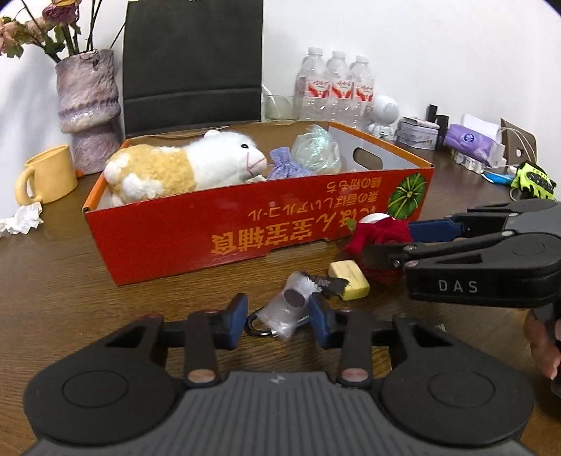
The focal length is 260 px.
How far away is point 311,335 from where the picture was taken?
0.157m

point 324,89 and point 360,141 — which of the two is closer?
point 360,141

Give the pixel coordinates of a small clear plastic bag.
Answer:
(289, 309)

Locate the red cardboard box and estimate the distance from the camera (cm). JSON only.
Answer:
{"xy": [210, 232], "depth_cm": 18.4}

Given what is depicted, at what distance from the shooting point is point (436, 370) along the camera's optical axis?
0.176ft

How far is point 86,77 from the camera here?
29.7cm

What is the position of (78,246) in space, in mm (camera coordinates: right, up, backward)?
(-216, -12, -220)

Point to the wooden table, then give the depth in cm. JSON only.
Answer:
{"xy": [70, 281], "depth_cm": 17.9}

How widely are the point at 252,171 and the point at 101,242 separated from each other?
0.412 feet

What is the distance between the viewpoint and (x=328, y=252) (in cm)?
22.9

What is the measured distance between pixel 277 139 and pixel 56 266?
35.5 centimetres

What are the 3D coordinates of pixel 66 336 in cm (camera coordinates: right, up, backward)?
(-15.5, -7.4, -13.2)

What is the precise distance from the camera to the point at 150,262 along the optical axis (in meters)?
0.179

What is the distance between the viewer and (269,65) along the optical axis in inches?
19.65

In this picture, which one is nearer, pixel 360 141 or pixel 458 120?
pixel 360 141

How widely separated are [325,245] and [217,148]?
0.413 feet

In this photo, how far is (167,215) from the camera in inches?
6.39

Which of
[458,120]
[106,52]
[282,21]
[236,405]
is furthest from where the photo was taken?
[458,120]

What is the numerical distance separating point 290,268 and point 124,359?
0.160 metres

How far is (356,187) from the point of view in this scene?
0.213 m
